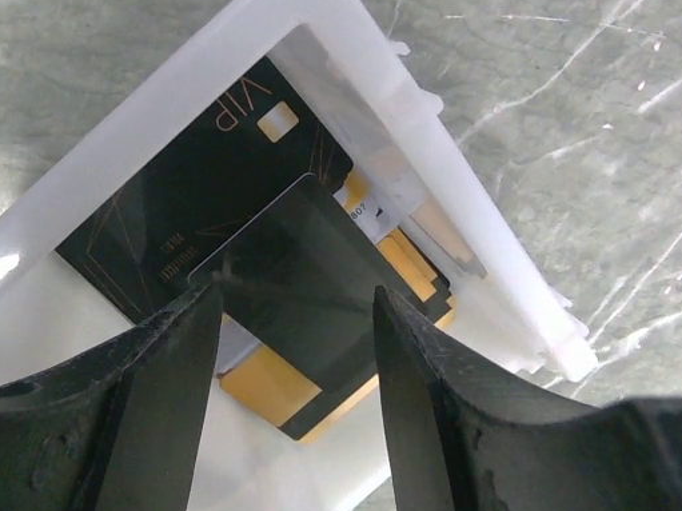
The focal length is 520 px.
How far away does the spot at pixel 375,259 sit from the point where this was shot? Use a full sentence.
Answer:
The spot at pixel 375,259 lies at roughly 172 mm from the camera.
How far away does the spot at pixel 462,68 sit from the point where this was shot? Use a full sentence.
Answer:
The spot at pixel 462,68 lies at roughly 190 mm from the camera.
How far away does the spot at pixel 553,176 sit from the point where this was shot? Use a full sentence.
Answer:
The spot at pixel 553,176 lies at roughly 225 mm from the camera.
How far away does the spot at pixel 243,224 sit from the point where this was shot? Use a full sentence.
Answer:
The spot at pixel 243,224 lies at roughly 156 mm from the camera.
How far away does the spot at pixel 646,114 sit from the point where this was shot? Use a full sentence.
Answer:
The spot at pixel 646,114 lies at roughly 227 mm from the camera.
